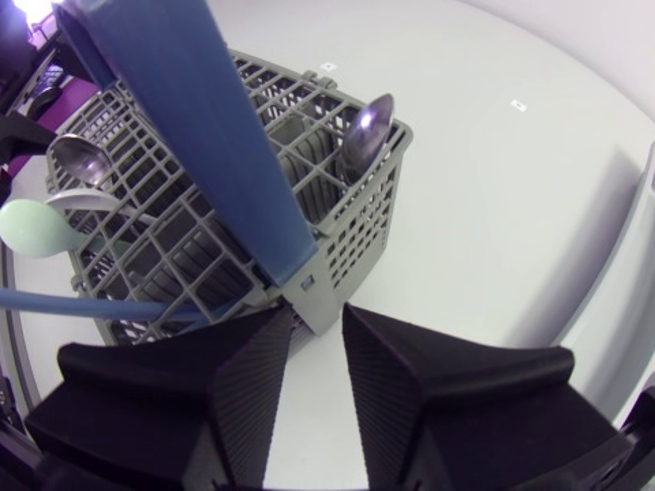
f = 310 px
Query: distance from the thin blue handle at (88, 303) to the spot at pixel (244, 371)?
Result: Approximately 70 mm
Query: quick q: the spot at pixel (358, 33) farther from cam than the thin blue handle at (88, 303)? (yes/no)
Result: Yes
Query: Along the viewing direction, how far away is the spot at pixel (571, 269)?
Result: Approximately 200 mm
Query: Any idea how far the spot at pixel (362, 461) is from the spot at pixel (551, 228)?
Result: Approximately 235 mm
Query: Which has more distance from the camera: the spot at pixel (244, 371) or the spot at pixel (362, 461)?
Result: The spot at pixel (362, 461)
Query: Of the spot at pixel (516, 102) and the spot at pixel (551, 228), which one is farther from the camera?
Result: The spot at pixel (516, 102)
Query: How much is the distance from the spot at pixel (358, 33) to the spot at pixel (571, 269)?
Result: Approximately 402 mm
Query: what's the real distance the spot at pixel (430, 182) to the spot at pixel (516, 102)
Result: Approximately 178 mm
